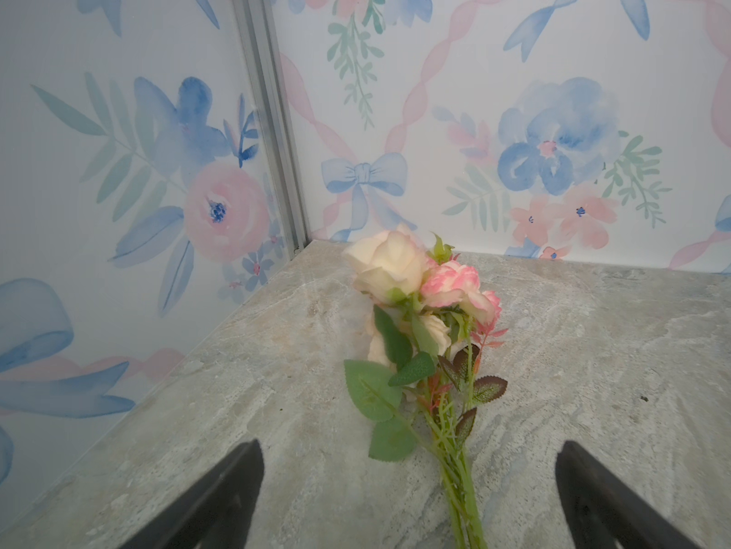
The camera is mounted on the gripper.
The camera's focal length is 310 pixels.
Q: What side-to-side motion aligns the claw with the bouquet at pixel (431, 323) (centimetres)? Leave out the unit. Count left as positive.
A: -1.8
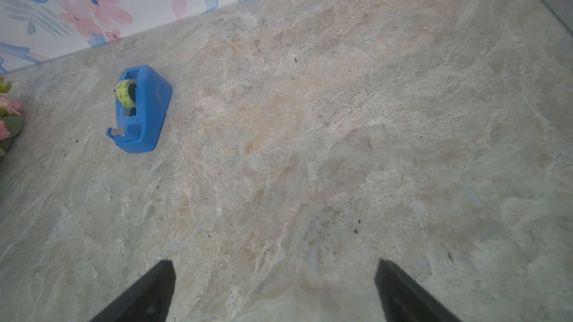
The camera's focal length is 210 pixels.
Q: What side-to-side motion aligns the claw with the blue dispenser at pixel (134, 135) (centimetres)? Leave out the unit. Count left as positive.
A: 20.0
